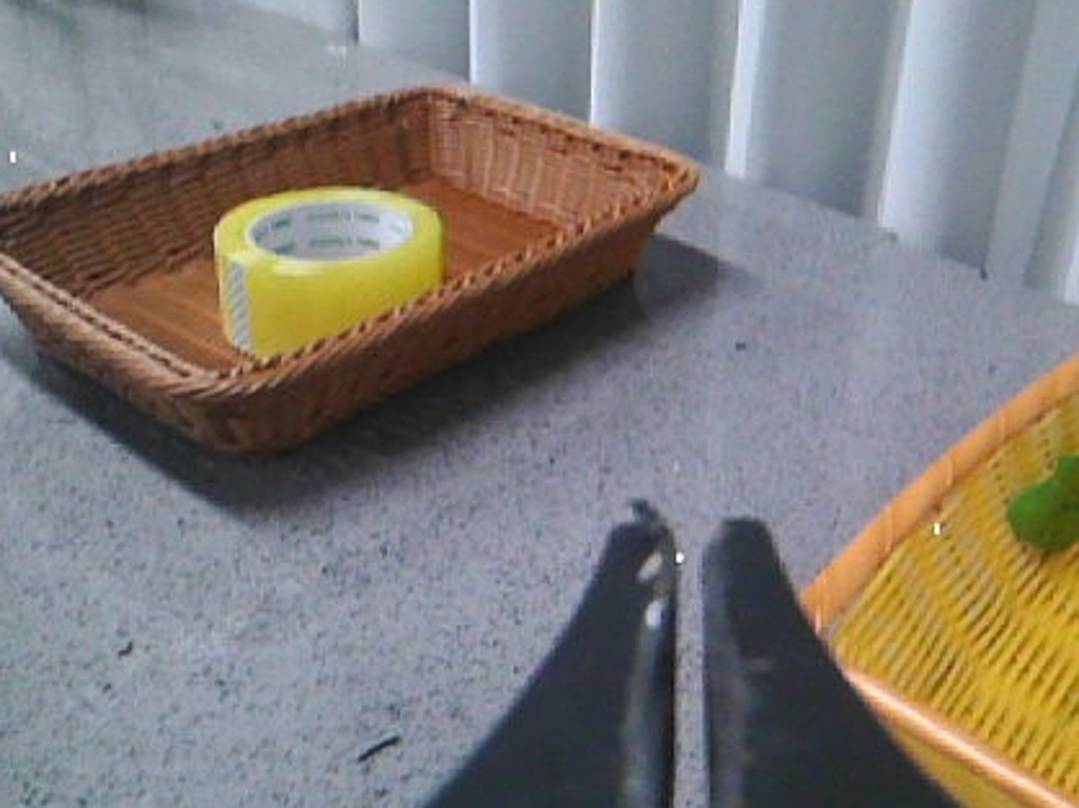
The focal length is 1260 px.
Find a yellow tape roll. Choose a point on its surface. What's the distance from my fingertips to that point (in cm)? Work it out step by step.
Where the fingertips would meet: pixel (686, 610), depth ≈ 11.7 cm
Yellow tape roll: pixel (298, 274), depth ≈ 59.5 cm
Ahead = object depth - fingertip depth = 59.5 - 11.7 = 47.8 cm
Right of the fingertips ≈ -18.0 cm
Down from the fingertips ≈ -2.8 cm
Total distance = √(ahead² + right² + down²) = √(47.8² + (-18.0)² + (-2.8)²) = 51.2 cm
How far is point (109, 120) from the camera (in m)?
0.93
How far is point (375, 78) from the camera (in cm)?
105.6
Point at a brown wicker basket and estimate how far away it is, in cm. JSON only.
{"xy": [551, 202], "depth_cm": 78.8}
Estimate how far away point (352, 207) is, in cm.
67.2
